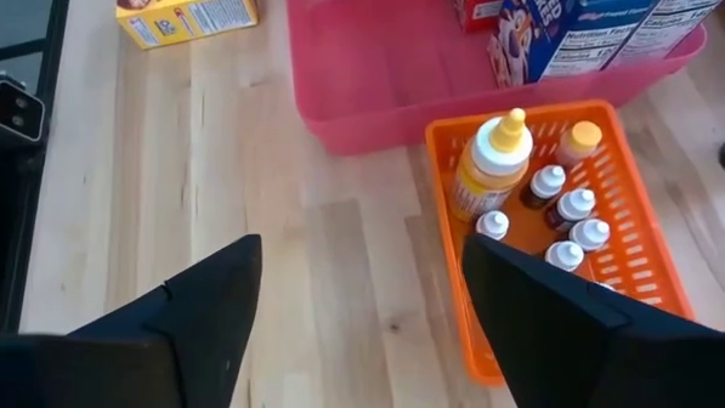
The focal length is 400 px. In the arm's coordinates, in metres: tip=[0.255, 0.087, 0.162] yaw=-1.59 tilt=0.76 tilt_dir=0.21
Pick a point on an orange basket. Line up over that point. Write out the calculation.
Orange basket: pixel (640, 232)
Where the gripper would land: (402, 307)
Offset right in the picture ≈ 0.133 m
Offset up in the picture ≈ 0.035 m
Picture right, in the arm's axes = (cos(yaw), sin(yaw)) = (cos(-1.59), sin(-1.59)) = (-0.019, -1.000)
Picture up, in the arm's axes = (-sin(yaw), cos(yaw)) = (1.000, -0.019)
Move = offset right * picture right + offset up * picture up = 0.133 * (-0.019, -1.000) + 0.035 * (1.000, -0.019) = (0.032, -0.134) m
New position = tip + move = (0.255, 0.087) + (0.032, -0.134) = (0.287, -0.047) m
Distance to move = sqrt(0.032^2 + (-0.134)^2) = 0.138 m
Lined up before moving (within 0.02 m)? 0.138 >= 0.02, so no
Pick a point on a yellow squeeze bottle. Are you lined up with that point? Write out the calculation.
Yellow squeeze bottle: pixel (491, 163)
Where the gripper would land: (402, 307)
Offset right in the picture ≈ 0.051 m
Offset up in the picture ≈ 0.060 m
Picture right, in the arm's axes = (cos(yaw), sin(yaw)) = (cos(-1.59), sin(-1.59)) = (-0.019, -1.000)
Picture up, in the arm's axes = (-sin(yaw), cos(yaw)) = (1.000, -0.019)
Move = offset right * picture right + offset up * picture up = 0.051 * (-0.019, -1.000) + 0.060 * (1.000, -0.019) = (0.059, -0.052) m
New position = tip + move = (0.255, 0.087) + (0.059, -0.052) = (0.314, 0.035) m
Distance to move = sqrt(0.059^2 + (-0.052)^2) = 0.079 m
Lined up (within 0.02 m)? 0.079 >= 0.02, so no
